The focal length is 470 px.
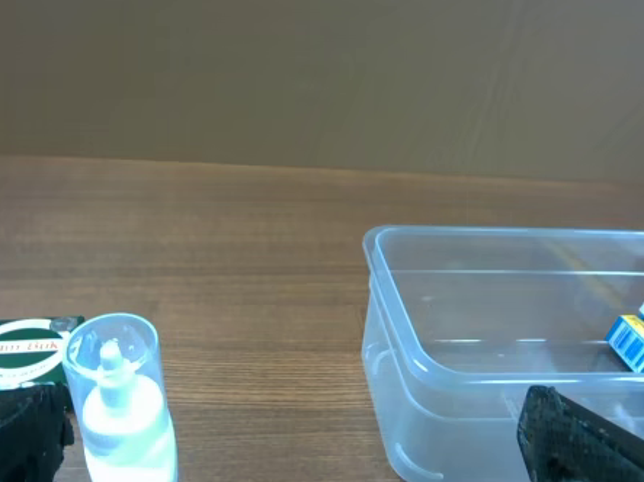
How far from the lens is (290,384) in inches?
12.37

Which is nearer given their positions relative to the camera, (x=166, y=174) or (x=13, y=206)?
(x=13, y=206)

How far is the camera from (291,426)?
0.29 meters

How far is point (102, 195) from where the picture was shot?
1.668ft

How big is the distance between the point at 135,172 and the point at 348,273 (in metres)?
0.30

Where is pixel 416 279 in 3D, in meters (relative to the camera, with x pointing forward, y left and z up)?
(0.336, -0.066, -0.027)

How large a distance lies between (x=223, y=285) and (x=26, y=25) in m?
0.38

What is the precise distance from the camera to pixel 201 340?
0.34 meters

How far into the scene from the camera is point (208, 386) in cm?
30.5

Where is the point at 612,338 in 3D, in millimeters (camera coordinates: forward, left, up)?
(372, -222, -75)

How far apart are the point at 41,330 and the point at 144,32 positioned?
36.3 centimetres

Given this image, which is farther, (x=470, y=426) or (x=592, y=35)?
(x=592, y=35)

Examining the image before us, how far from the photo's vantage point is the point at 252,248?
1.471 ft

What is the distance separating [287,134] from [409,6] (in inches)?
7.88

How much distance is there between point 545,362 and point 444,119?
345 millimetres

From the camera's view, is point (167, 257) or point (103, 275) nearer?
point (103, 275)

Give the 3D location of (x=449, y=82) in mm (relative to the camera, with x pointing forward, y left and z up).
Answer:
(579, -154, 193)

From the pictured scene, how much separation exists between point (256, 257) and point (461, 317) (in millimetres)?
187

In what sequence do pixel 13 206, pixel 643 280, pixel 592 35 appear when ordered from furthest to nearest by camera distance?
pixel 592 35
pixel 13 206
pixel 643 280

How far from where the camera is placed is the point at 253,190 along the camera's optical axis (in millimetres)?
551

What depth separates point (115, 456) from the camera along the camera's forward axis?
0.502 ft

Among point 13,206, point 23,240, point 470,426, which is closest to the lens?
point 470,426

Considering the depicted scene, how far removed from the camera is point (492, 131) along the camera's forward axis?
2.036ft
